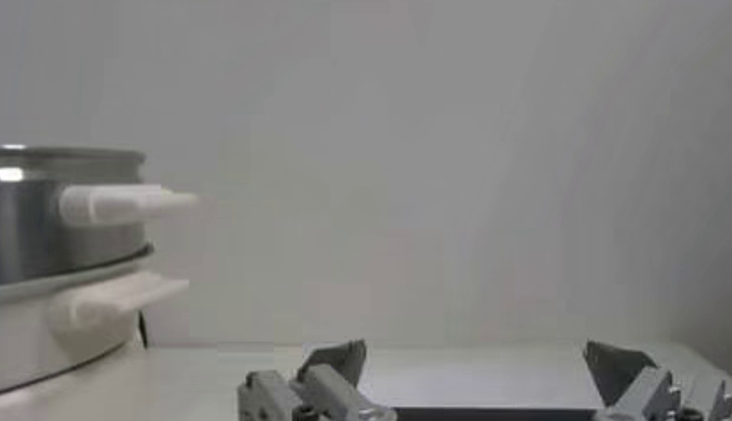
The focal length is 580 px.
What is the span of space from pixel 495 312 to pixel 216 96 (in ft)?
1.39

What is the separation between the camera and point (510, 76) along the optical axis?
67.2 centimetres

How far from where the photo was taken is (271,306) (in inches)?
28.78

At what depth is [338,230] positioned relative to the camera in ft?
2.34

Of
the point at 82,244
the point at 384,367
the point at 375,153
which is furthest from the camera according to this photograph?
the point at 375,153

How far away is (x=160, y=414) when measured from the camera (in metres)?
0.53

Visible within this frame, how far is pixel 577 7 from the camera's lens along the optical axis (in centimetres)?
65.6

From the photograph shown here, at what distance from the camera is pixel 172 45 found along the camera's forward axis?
2.324ft

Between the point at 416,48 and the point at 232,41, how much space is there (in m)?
0.21

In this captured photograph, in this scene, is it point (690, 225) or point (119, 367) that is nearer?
point (119, 367)

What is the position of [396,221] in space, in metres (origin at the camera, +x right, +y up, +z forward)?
(0.040, -0.014, 0.704)

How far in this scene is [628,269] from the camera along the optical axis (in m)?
0.68

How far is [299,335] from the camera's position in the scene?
0.73 metres

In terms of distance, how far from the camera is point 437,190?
69.4 centimetres

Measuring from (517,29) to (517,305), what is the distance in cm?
33.4

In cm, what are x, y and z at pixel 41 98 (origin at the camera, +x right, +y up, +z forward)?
(-37.1, 13.0, 73.1)

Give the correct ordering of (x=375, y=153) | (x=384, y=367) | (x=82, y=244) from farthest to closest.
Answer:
(x=375, y=153) → (x=384, y=367) → (x=82, y=244)

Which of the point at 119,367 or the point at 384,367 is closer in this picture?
the point at 119,367

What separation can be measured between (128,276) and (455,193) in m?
0.39

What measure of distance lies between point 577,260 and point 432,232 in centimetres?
18.4

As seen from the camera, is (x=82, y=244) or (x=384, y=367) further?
(x=384, y=367)

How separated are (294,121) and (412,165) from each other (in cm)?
14.8

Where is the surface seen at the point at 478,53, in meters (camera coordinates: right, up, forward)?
(0.134, 0.184, 0.673)
